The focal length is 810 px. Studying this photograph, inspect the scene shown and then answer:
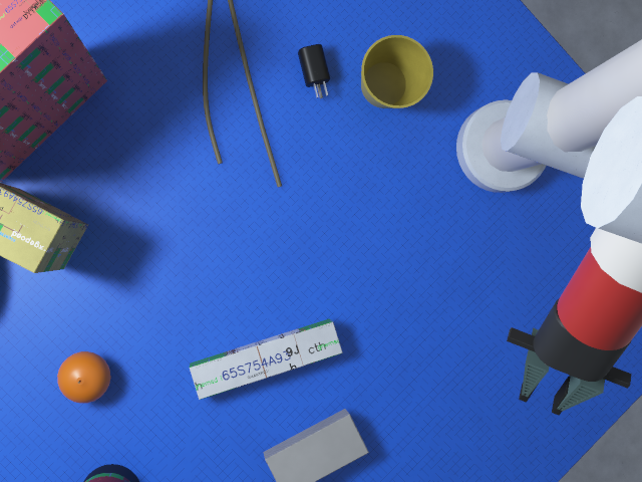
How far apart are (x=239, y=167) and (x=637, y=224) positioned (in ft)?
2.034

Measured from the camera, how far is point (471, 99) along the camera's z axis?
1.079 meters

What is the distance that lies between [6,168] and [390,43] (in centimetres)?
48.8

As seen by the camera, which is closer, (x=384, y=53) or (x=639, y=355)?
(x=384, y=53)

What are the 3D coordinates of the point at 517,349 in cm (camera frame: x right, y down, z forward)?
(26.1, 14.5, 108.4)

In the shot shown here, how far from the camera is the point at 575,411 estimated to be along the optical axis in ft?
3.586

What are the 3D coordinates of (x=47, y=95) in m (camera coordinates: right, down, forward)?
(-0.295, -0.156, 0.877)

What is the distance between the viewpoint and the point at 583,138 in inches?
31.62

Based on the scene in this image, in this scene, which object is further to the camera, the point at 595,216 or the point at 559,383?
the point at 559,383

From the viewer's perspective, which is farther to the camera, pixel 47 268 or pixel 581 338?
pixel 47 268

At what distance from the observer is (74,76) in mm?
900

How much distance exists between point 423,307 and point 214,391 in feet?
0.958

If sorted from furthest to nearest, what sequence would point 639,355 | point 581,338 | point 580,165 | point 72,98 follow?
point 639,355 → point 72,98 → point 580,165 → point 581,338

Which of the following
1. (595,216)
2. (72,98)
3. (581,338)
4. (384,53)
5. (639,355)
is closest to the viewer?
(595,216)

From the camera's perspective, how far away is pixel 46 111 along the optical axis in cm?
92.0

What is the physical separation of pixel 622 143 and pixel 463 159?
52.2cm

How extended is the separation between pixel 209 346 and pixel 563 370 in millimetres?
508

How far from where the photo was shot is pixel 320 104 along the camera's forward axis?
1053mm

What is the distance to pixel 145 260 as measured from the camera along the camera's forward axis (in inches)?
40.29

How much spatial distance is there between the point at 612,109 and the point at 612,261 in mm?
221

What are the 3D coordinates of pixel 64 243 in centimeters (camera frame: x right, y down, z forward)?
(-29.2, 0.3, 92.4)

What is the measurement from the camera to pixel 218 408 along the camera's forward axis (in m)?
1.033

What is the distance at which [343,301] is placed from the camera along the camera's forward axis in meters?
1.055
